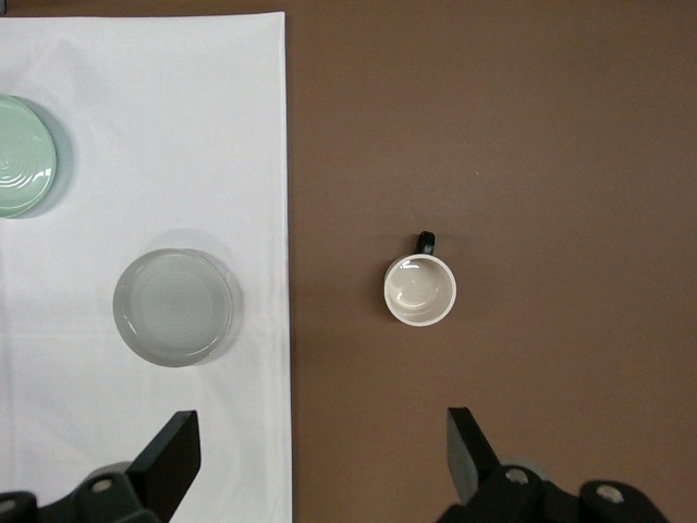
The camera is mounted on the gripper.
1. What's the depth of pixel (78, 17) in this frame (centimetres)?
Estimated at 63.1 cm.
2. what depth is the white mug at (418, 291) at
(in centimetres)
Looks like 63.8 cm.
3. what depth is the gray plate at (174, 306) at
(in centimetres)
Its depth is about 65.0 cm.
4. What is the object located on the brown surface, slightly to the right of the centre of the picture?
A white mug
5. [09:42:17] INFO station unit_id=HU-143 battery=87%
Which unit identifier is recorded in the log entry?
HU-143
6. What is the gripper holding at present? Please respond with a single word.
Nothing
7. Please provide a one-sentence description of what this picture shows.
Viewed from above, two plates rest on a white cloth at the left, a white mug with a dark handle stands on a brown surface, and two black gripper fingers extend from the bottom edge.
